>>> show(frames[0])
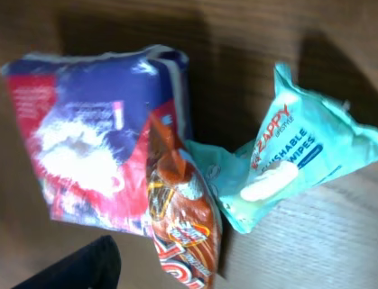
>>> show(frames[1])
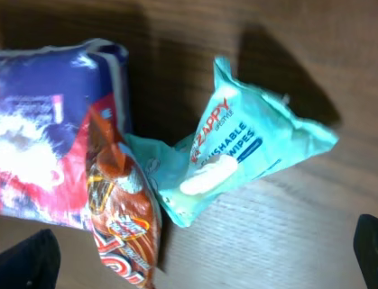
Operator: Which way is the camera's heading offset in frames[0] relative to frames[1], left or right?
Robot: Left.
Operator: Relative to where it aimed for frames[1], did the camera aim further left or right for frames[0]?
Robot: Left.
